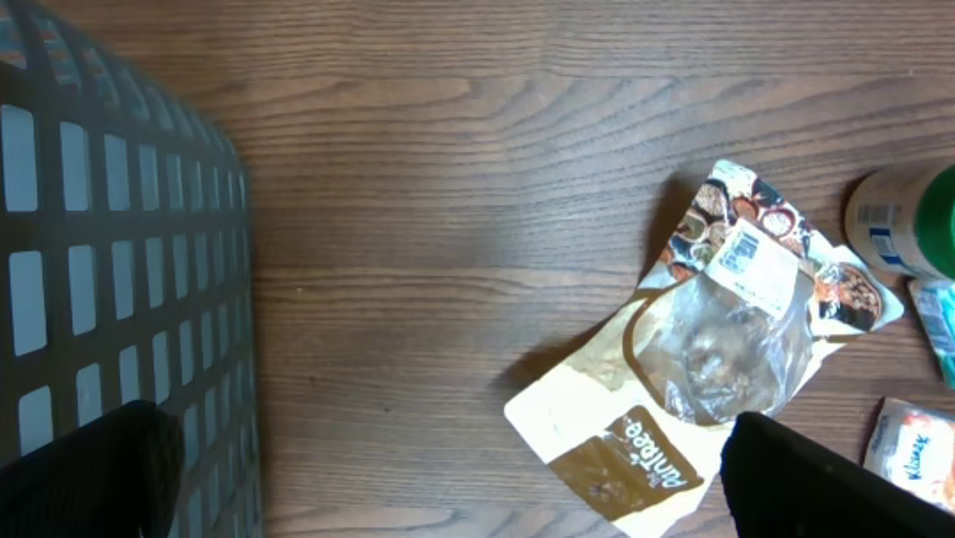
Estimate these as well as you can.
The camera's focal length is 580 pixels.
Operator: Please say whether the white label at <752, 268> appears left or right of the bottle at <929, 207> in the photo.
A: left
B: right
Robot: A: left
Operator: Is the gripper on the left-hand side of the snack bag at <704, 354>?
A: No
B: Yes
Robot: B: Yes
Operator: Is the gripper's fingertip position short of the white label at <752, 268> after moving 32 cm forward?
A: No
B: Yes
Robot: A: No
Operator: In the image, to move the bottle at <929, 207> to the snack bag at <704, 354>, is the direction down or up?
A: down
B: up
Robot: A: down
